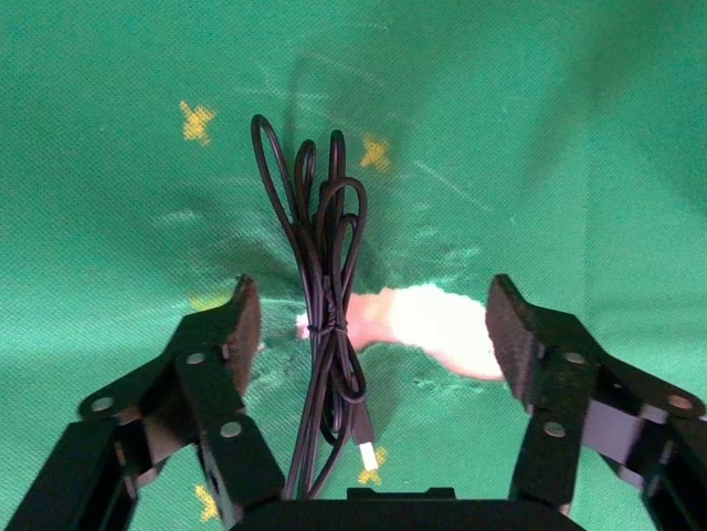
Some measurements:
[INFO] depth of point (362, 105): 19 cm
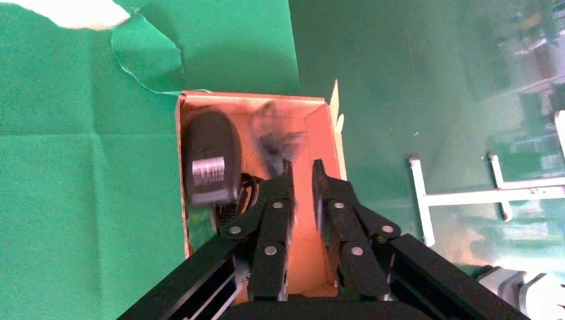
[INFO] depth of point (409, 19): 194 cm
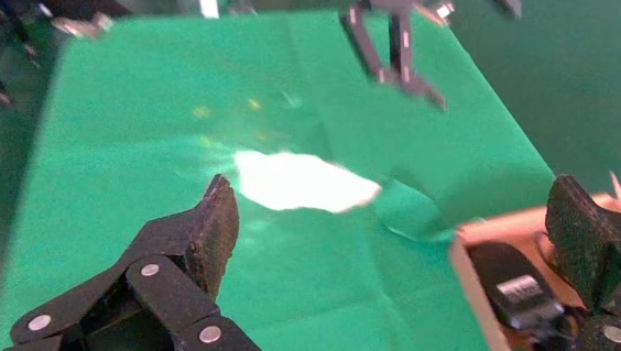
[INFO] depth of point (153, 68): 69 cm
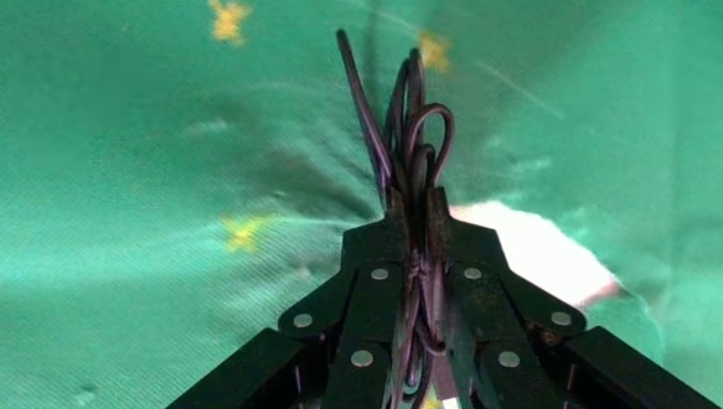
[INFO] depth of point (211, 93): 17 cm
